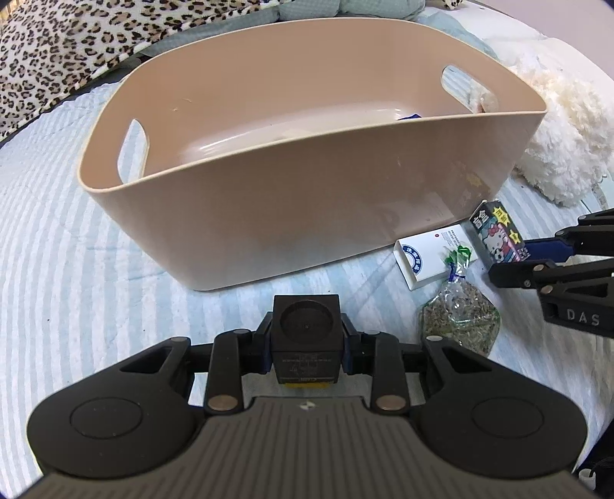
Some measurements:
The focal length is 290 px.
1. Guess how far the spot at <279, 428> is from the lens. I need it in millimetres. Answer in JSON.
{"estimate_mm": 52}
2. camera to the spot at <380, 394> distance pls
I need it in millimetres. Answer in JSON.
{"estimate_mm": 63}
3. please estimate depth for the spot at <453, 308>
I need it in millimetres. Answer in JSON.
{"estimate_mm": 155}
